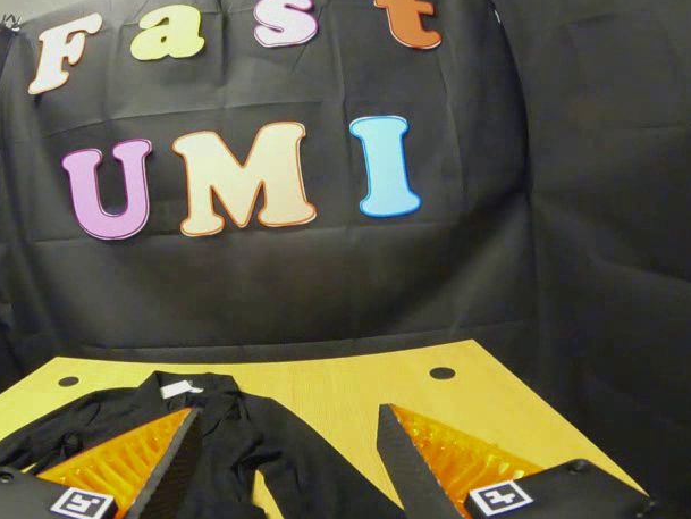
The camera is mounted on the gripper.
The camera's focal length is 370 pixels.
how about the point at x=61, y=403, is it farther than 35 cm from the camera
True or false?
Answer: true
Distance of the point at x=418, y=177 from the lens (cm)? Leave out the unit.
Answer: 97.3
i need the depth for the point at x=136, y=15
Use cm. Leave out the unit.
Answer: 81.3
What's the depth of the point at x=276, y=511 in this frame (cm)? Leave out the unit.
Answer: 36.6
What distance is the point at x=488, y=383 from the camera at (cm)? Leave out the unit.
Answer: 66.5
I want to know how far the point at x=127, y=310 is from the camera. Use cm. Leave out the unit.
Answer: 91.0
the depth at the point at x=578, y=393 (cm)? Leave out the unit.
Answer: 88.0
